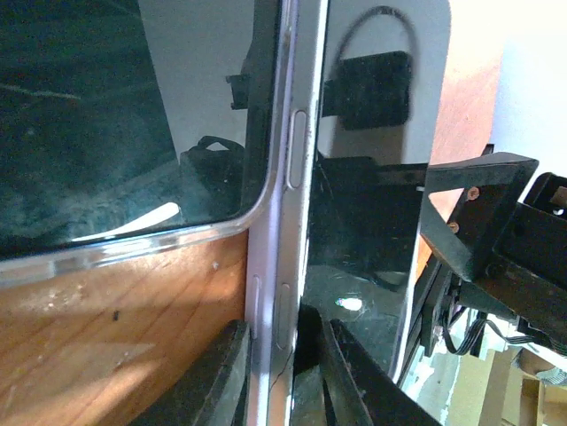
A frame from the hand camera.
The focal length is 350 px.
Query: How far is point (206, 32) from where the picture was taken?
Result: 6.4 centimetres.
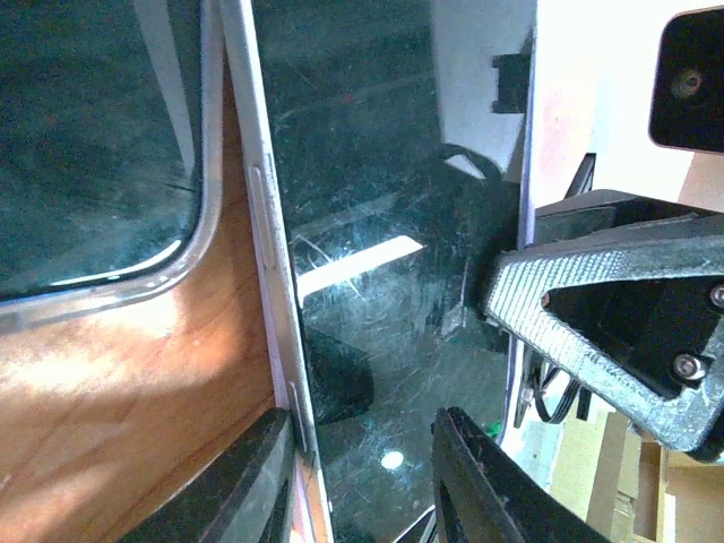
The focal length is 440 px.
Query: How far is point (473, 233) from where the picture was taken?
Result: 11.2 centimetres.
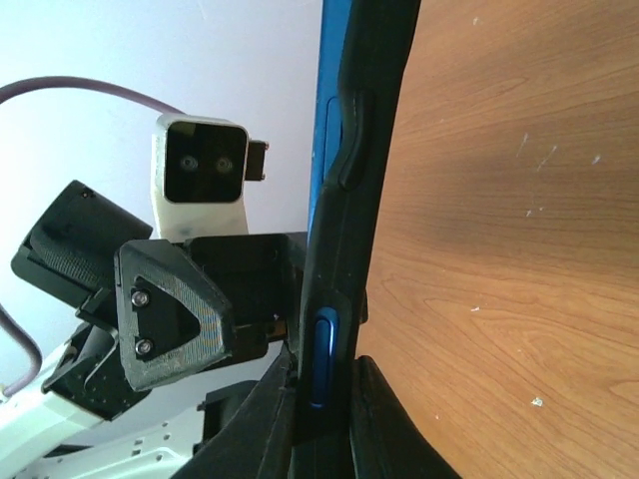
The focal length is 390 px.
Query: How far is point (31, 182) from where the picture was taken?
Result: 56.6 centimetres.
